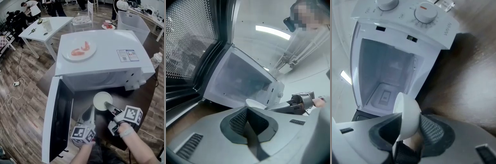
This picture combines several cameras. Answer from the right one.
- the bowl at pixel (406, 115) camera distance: 93 mm
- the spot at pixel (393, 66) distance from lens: 396 mm
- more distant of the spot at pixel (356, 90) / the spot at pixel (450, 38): The spot at pixel (356, 90)
